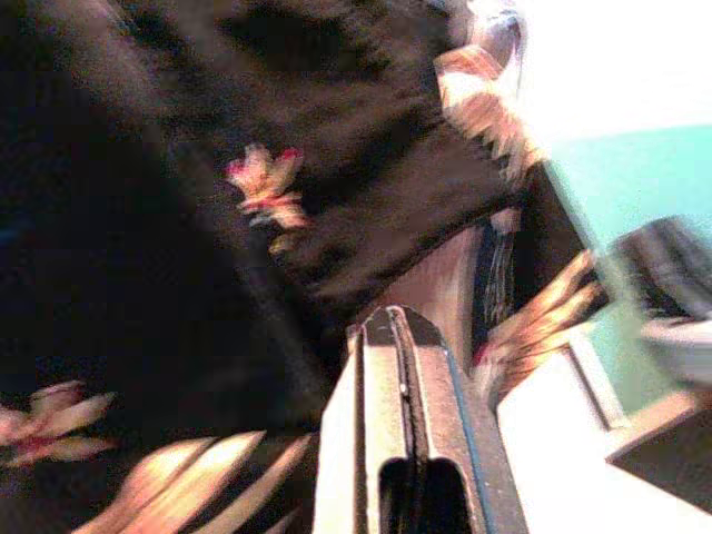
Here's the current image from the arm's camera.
[request] Kindly provide the distance between point column 344, row 514 and point column 405, row 389. Use millimeters.
[reply] 21 millimeters
[request] What depth would a depth sensor at the camera report for point column 476, row 462 (millimeters)?
[reply] 66 millimeters
[request] From the camera, how far is point column 344, row 514 (millimeters)?
[reply] 63 millimeters
[request] Say the depth of point column 371, row 369. Use millimeters.
[reply] 81 millimeters
[request] I want to know how far point column 405, row 389 is from the camera. Use millimeters.
[reply] 75 millimeters
[request] How far does point column 446, row 399 sit from point column 438, row 344 (millimeters)?
[reply] 14 millimeters
